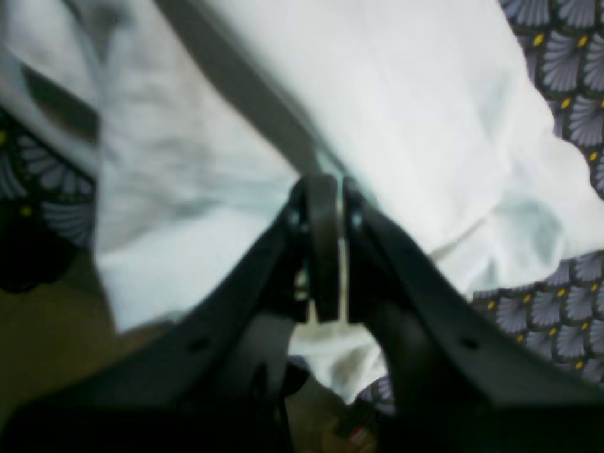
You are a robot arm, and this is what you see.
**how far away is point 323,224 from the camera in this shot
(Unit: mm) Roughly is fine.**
Approximately 91 mm

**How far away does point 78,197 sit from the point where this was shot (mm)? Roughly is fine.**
Approximately 133 mm

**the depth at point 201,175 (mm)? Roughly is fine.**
Approximately 123 mm

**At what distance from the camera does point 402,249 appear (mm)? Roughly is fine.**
Approximately 80 mm

